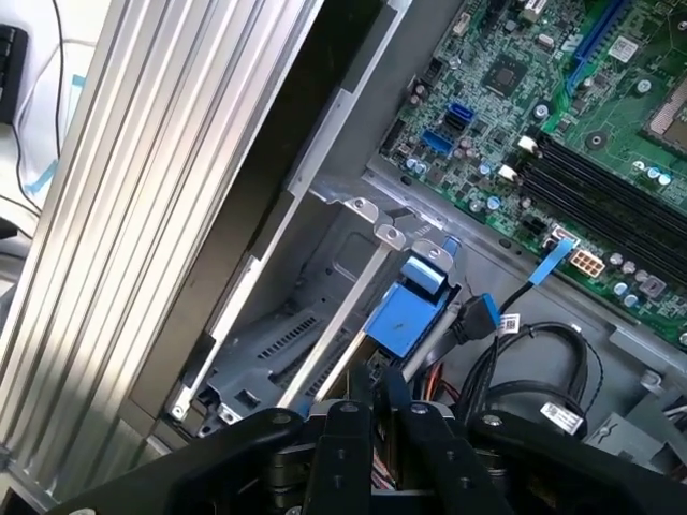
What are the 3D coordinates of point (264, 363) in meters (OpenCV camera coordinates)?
(-0.048, 0.061, 0.256)

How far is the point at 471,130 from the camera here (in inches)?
11.50

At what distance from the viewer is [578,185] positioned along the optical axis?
0.896 feet

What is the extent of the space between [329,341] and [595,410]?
0.23 metres

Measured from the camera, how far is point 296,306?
1.147 feet

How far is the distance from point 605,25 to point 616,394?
0.25 m

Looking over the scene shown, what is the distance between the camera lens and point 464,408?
0.28 m

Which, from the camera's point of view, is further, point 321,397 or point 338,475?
point 321,397

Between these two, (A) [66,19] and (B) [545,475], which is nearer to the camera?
(B) [545,475]

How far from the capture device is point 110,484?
8.3cm

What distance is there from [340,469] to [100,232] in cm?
42.9

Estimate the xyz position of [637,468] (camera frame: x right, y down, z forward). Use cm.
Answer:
(6.0, 4.3, 8.7)

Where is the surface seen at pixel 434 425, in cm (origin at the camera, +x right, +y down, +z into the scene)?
(2.3, 4.2, 11.0)

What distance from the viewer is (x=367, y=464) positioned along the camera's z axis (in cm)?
8.7

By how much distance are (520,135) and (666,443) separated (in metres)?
0.21

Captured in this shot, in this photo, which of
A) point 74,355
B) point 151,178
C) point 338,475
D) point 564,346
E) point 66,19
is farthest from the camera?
point 66,19

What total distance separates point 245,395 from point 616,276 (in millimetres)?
246

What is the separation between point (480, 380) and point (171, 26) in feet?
1.28

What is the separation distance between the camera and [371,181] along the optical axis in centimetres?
32.7

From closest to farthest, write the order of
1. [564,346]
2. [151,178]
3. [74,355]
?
[564,346] → [151,178] → [74,355]

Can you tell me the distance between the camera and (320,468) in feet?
0.28

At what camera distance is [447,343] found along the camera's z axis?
0.25 metres

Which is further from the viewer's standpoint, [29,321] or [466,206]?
[29,321]
